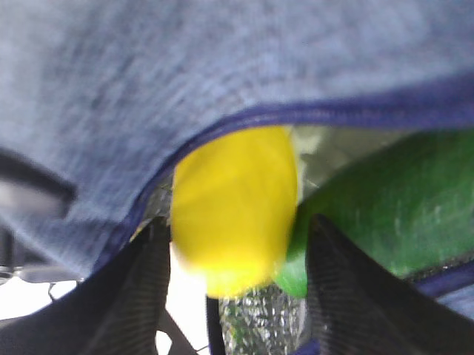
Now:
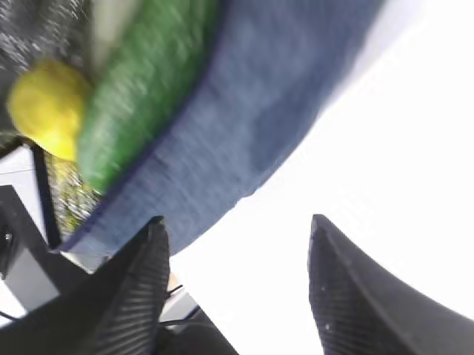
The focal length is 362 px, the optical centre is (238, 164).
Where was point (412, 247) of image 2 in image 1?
out of view
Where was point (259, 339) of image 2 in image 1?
out of view
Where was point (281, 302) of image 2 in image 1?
out of view
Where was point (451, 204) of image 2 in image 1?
out of view
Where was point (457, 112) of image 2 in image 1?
out of view
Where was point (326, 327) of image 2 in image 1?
on the gripper
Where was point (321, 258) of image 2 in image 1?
on the gripper
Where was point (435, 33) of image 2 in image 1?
out of view
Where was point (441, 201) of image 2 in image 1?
out of view
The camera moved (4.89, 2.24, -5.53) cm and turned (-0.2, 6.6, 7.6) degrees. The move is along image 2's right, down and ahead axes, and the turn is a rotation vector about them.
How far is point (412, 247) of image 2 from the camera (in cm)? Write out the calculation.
Same point in image 1: out of view, so can't triangulate
Depth ≈ 21.7 cm
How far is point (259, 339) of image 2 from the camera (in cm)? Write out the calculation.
Same point in image 1: out of view, so can't triangulate
Depth ≈ 29.9 cm
